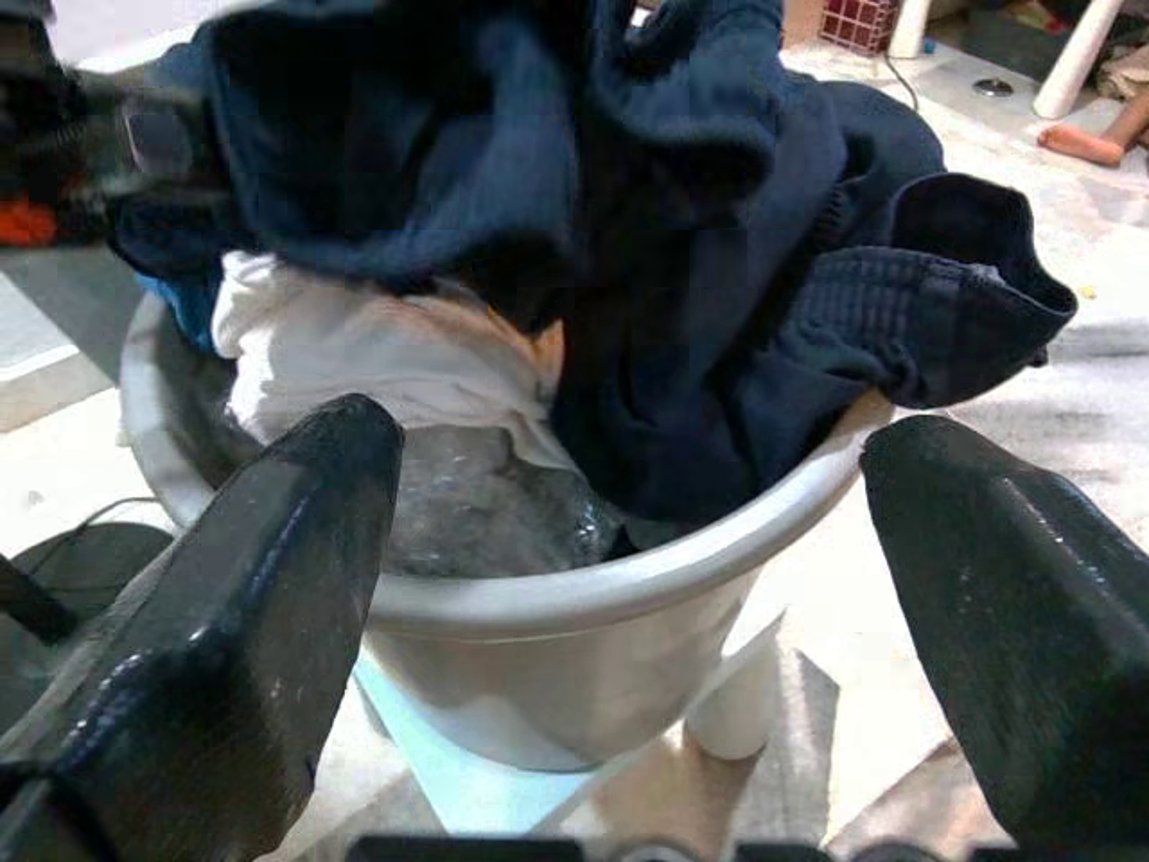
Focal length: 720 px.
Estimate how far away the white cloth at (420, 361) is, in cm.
27.2
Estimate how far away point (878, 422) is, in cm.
25.1
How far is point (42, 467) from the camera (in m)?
1.017
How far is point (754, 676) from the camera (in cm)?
64.0
